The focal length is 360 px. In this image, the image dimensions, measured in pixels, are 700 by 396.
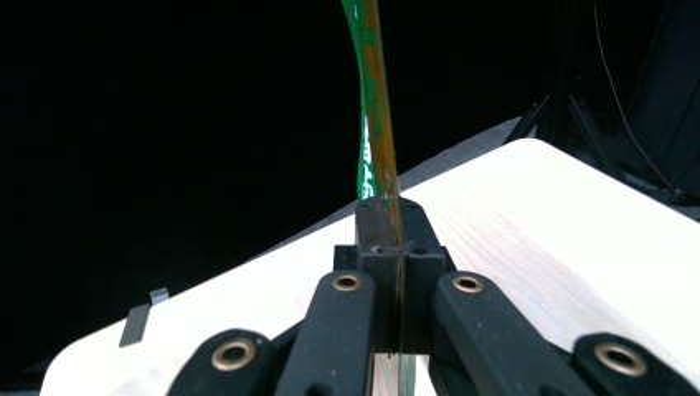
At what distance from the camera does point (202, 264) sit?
3.211 feet

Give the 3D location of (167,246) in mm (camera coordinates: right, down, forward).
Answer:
(-462, 124, 907)

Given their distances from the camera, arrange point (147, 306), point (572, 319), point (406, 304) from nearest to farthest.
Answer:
point (406, 304) → point (572, 319) → point (147, 306)

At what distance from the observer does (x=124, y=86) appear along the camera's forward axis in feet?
2.297

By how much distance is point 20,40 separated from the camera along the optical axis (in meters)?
0.612

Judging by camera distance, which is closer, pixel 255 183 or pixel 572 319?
pixel 572 319

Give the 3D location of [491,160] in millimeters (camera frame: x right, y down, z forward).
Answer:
(178, -47, 451)

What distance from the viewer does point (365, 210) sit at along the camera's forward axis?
104mm

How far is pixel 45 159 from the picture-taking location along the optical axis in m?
0.707

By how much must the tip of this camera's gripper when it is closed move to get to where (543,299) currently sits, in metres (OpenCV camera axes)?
(0.154, 0.078, 0.186)

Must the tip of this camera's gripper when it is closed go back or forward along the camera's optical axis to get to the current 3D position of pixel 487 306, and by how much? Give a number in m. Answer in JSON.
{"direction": "back", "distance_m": 0.049}

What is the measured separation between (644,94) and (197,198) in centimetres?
129.8

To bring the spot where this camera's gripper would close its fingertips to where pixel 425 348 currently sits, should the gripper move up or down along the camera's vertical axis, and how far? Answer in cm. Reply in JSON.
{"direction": "down", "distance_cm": 2.7}

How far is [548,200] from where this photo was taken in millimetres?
379

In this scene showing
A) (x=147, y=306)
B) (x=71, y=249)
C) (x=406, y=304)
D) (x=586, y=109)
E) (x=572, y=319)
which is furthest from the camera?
(x=586, y=109)

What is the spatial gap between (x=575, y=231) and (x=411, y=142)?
0.815 metres

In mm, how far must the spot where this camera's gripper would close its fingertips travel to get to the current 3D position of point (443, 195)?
323

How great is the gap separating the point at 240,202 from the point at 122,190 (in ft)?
0.850

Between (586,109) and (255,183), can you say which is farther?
(586,109)

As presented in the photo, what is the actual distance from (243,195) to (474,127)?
782 mm

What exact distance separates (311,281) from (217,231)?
2.145 feet

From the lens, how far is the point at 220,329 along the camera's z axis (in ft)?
1.134

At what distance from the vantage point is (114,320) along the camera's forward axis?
3.194ft

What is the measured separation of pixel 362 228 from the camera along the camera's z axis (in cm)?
9.0

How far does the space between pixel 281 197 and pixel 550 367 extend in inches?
36.92

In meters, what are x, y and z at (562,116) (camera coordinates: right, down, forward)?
(0.747, -0.287, 1.255)

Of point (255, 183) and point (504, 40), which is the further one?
point (504, 40)
